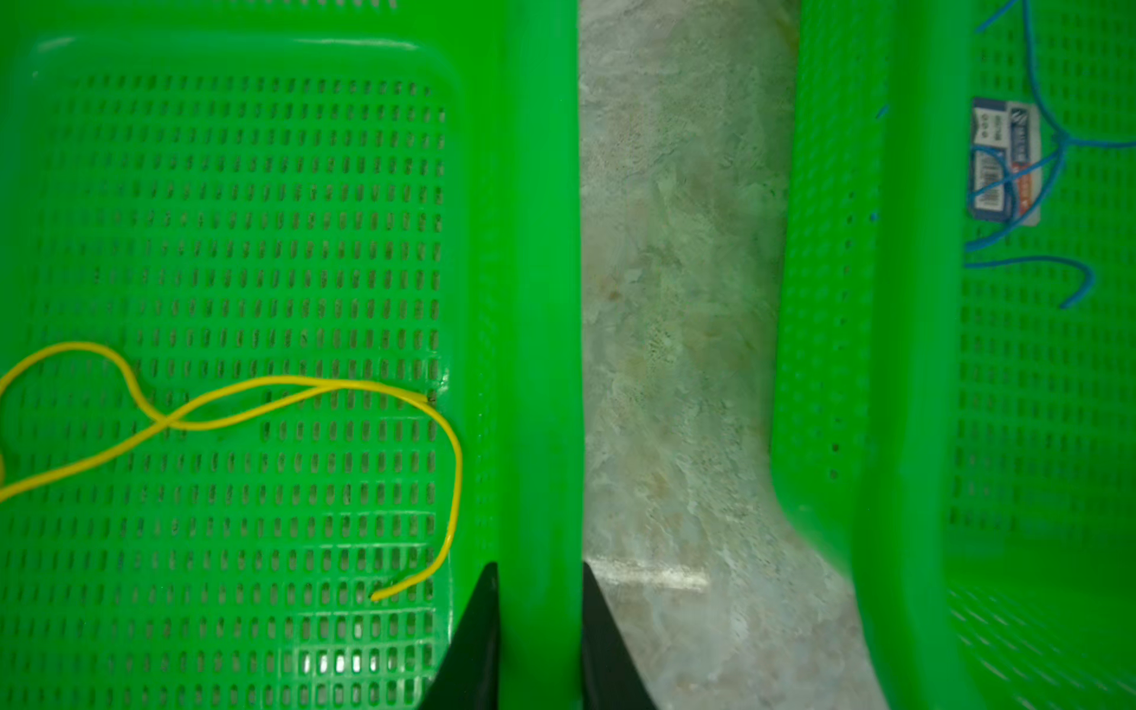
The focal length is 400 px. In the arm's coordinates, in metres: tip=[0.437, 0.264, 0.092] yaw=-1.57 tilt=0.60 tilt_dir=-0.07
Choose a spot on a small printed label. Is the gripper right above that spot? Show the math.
Small printed label: at (1007, 122)
Spot straight below the gripper: (545, 581)
Offset right in the picture: about 0.221 m
Offset up in the picture: about 0.165 m
Picture right, in the arm's axes = (cos(yaw), sin(yaw)) = (cos(-1.57), sin(-1.57)) = (0.001, -1.000)
Picture up, in the arm's axes = (-sin(yaw), cos(yaw)) = (1.000, 0.001)
Move = offset right * picture right + offset up * picture up = 0.221 * (0.001, -1.000) + 0.165 * (1.000, 0.001) = (0.165, -0.221) m
Target = tip + move = (0.437, 0.264) + (0.165, -0.221) = (0.602, 0.043) m
Length of the move = sqrt(0.165^2 + (-0.221)^2) = 0.276 m
Lined up (within 0.02 m)? 0.276 >= 0.02, so no
